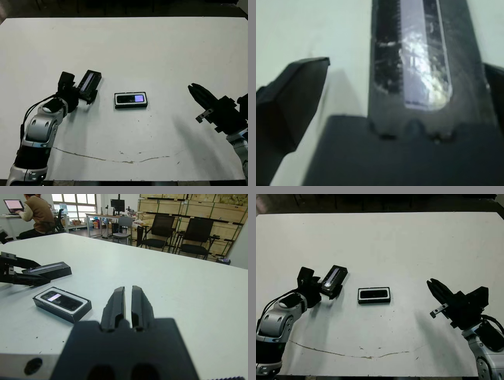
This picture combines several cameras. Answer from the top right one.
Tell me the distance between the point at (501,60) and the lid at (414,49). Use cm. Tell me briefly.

About 6.3 cm, straight-line.

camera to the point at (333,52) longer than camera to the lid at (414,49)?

Yes.

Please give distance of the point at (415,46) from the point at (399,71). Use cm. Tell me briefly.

Around 1.6 cm, point to point.

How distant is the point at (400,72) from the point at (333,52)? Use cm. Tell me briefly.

Roughly 6.2 cm in a straight line.

